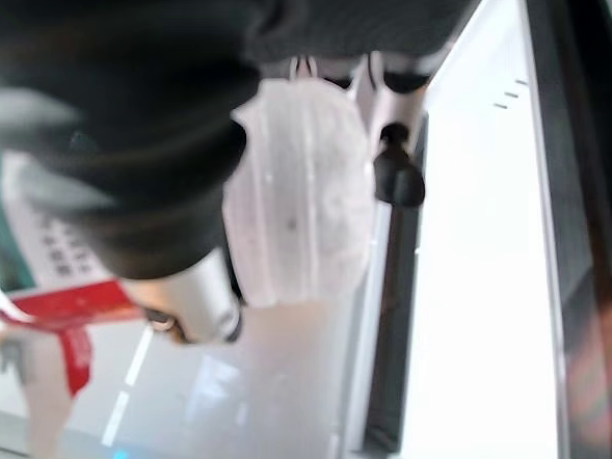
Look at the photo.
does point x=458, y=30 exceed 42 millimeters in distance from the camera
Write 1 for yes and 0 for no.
1

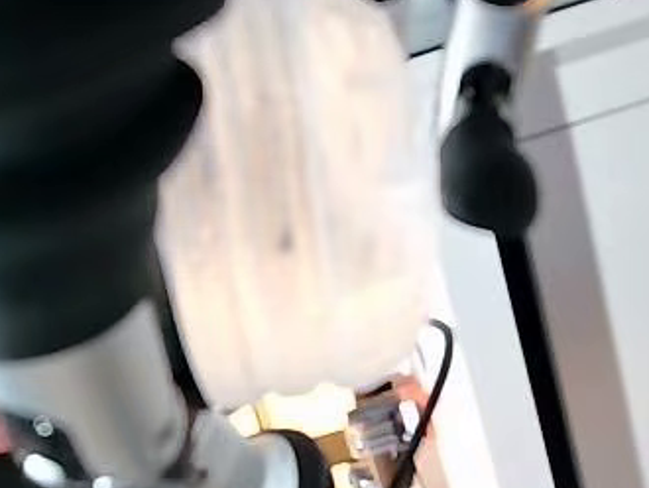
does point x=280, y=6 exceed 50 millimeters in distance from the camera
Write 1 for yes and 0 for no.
1

